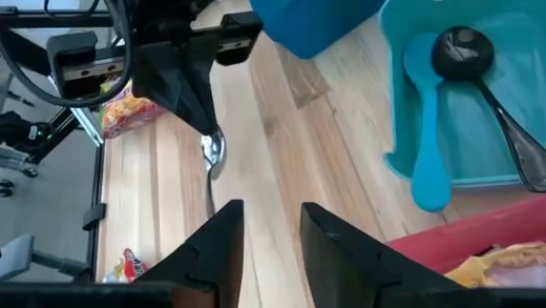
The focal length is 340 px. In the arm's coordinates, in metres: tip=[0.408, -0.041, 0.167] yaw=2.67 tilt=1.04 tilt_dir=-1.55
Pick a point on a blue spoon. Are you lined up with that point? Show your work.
Blue spoon: at (432, 185)
Going straight down, the gripper lands at: (420, 284)
Error right in the image ≈ 0.034 m
Error up in the image ≈ 0.034 m
Image right, in the arm's axes = (cos(yaw), sin(yaw)) = (cos(2.67), sin(2.67)) = (-0.891, 0.454)
Image up, in the arm's axes = (-sin(yaw), cos(yaw)) = (-0.454, -0.891)
Move = error right · image right + error up · image up = 0.034 · (-0.891, 0.454) + 0.034 · (-0.454, -0.891) = (-0.046, -0.015) m
Target = tip + move = (0.408, -0.041) + (-0.046, -0.015) = (0.362, -0.056) m
Distance to move = √((-0.046)² + (-0.015)²) = 0.048 m
Lined up (within 0.02 m)? 0.048 ≥ 0.02, so no
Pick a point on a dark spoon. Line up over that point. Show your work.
Dark spoon: at (464, 54)
Going straight down, the gripper lands at: (420, 284)
Error right in the image ≈ 0.071 m
Error up in the image ≈ 0.145 m
Image right, in the arm's axes = (cos(yaw), sin(yaw)) = (cos(2.67), sin(2.67)) = (-0.891, 0.454)
Image up, in the arm's axes = (-sin(yaw), cos(yaw)) = (-0.454, -0.891)
Move = error right · image right + error up · image up = 0.071 · (-0.891, 0.454) + 0.145 · (-0.454, -0.891) = (-0.129, -0.097) m
Target = tip + move = (0.408, -0.041) + (-0.129, -0.097) = (0.279, -0.138) m
Distance to move = √((-0.129)² + (-0.097)²) = 0.161 m
Lined up before the move (within 0.02 m)? 0.161 ≥ 0.02, so no
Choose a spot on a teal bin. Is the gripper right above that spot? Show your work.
Teal bin: at (520, 7)
Going straight down, the gripper lands at: (420, 284)
Error right in the image ≈ 0.110 m
Error up in the image ≈ 0.171 m
Image right, in the arm's axes = (cos(yaw), sin(yaw)) = (cos(2.67), sin(2.67)) = (-0.891, 0.454)
Image up, in the arm's axes = (-sin(yaw), cos(yaw)) = (-0.454, -0.891)
Move = error right · image right + error up · image up = 0.110 · (-0.891, 0.454) + 0.171 · (-0.454, -0.891) = (-0.176, -0.102) m
Target = tip + move = (0.408, -0.041) + (-0.176, -0.102) = (0.232, -0.143) m
Distance to move = √((-0.176)² + (-0.102)²) = 0.203 m
Lined up (within 0.02 m)? 0.203 ≥ 0.02, so no
